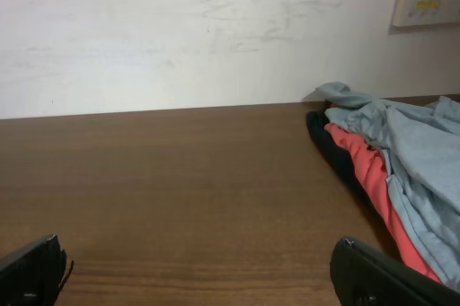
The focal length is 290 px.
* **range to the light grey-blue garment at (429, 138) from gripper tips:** 37.8 cm.
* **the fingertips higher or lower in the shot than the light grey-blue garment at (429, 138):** Lower.
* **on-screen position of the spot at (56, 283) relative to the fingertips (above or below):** Below.
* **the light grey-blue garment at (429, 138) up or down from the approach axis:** Down.
